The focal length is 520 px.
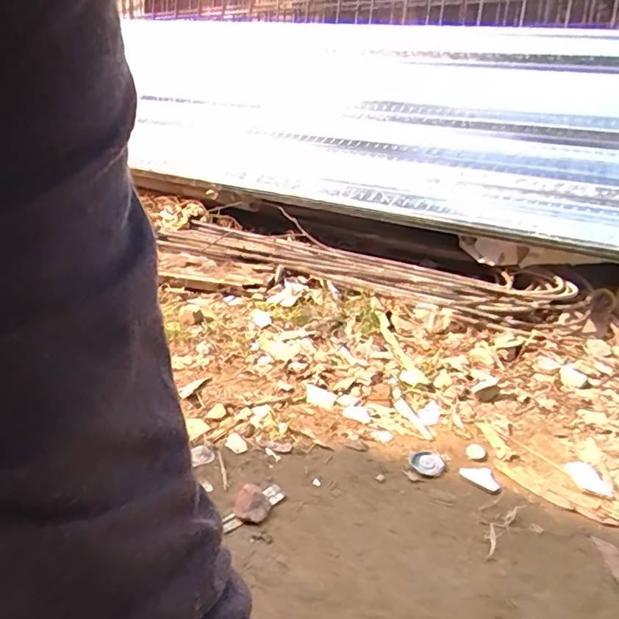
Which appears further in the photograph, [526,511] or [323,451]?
[323,451]

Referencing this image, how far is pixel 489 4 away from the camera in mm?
2111

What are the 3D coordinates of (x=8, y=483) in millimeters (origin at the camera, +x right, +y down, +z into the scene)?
(-77, 45, 135)

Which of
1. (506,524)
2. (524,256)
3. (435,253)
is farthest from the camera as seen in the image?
(435,253)

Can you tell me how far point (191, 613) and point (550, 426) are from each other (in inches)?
38.35

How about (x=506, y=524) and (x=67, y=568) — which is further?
(x=506, y=524)

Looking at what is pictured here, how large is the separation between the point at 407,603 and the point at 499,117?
1626 millimetres

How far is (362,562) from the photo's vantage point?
69.3cm

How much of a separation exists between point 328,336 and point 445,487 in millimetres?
480

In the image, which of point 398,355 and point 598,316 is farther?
point 598,316

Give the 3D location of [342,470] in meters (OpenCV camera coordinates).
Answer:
(0.055, 0.264, 0.857)

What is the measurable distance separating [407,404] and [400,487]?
214 millimetres

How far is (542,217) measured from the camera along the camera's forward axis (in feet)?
4.831

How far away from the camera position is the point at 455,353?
47.50 inches

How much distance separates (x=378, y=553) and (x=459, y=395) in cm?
44.1

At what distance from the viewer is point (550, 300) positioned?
130.9 cm

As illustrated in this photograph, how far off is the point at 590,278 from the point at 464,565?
3.738 feet

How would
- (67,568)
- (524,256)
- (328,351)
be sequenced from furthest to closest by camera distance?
(524,256), (328,351), (67,568)

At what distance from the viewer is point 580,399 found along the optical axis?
1080mm

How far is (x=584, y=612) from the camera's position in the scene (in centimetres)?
66.1

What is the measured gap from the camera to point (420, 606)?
63.5 cm

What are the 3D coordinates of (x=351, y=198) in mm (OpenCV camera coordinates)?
(124, -324, 1535)

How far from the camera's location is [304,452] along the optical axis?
893 millimetres
